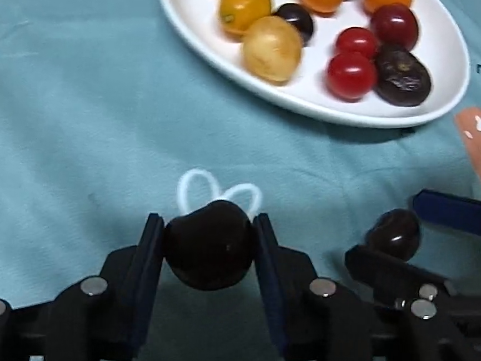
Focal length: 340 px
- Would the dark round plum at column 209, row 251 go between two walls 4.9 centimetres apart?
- yes
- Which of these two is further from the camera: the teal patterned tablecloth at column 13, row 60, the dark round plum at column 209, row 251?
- the teal patterned tablecloth
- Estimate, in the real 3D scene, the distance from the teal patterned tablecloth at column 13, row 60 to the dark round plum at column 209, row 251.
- My estimate is 7.6 inches.
